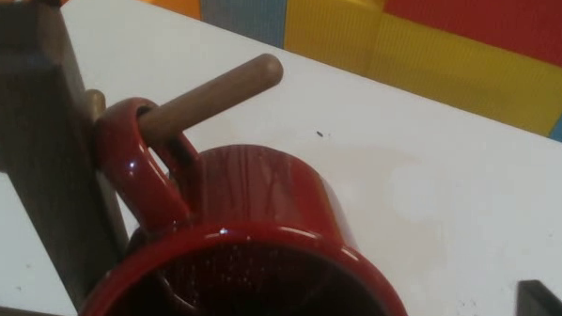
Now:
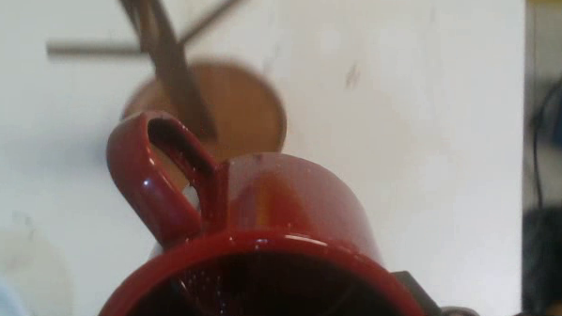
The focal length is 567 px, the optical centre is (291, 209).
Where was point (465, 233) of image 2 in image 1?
out of view
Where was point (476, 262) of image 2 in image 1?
out of view
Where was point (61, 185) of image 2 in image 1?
out of view
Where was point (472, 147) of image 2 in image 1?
out of view
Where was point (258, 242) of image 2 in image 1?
moved
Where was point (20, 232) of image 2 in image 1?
out of view
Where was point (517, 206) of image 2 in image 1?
out of view
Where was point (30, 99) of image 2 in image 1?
out of view
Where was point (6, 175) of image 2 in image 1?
out of view
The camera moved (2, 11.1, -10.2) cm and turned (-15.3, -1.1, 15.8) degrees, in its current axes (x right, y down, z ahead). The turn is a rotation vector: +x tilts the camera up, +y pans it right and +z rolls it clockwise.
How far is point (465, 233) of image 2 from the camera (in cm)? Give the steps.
In image 1: out of view, so can't triangulate
Depth ≈ 47.7 cm
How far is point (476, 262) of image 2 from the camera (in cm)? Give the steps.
In image 1: out of view, so can't triangulate
Depth ≈ 46.8 cm
